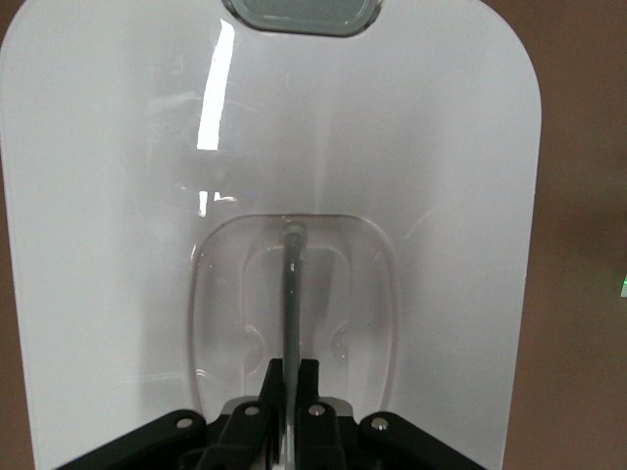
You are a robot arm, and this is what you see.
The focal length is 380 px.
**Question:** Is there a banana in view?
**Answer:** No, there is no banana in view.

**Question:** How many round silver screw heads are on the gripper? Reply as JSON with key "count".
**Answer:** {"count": 4}

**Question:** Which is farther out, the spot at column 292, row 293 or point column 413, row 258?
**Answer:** Point column 413, row 258

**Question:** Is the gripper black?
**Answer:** Yes, it's black.

